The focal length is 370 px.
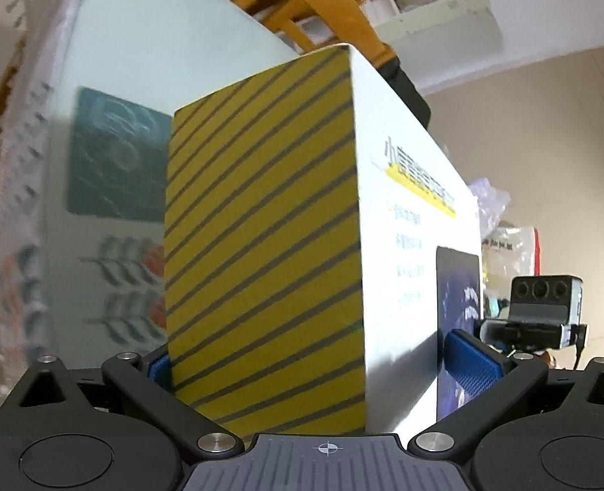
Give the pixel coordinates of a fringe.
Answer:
(12, 208)

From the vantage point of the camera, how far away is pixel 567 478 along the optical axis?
0.132 ft

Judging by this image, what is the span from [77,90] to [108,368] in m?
0.20

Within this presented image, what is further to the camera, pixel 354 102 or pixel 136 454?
pixel 354 102

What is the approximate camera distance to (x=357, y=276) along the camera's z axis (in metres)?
0.09

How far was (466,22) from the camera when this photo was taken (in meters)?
1.13

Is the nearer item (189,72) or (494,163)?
(189,72)

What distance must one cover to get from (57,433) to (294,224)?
2.96 inches

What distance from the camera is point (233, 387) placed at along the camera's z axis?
0.328 feet

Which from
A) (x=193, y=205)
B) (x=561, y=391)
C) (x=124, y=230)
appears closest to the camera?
(x=561, y=391)

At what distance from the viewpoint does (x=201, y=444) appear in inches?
2.45

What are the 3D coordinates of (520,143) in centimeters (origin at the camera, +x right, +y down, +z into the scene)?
(63.4, -30.3, 91.5)

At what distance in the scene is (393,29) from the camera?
51.90 inches

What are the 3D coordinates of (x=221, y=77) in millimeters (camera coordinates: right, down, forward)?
(-84, -169, 339)

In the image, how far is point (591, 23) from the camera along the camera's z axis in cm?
81.2

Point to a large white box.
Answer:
[283, 248]

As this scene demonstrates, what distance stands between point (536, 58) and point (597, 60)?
0.722 ft

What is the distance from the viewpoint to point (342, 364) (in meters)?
0.09

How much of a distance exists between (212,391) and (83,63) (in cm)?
23.2
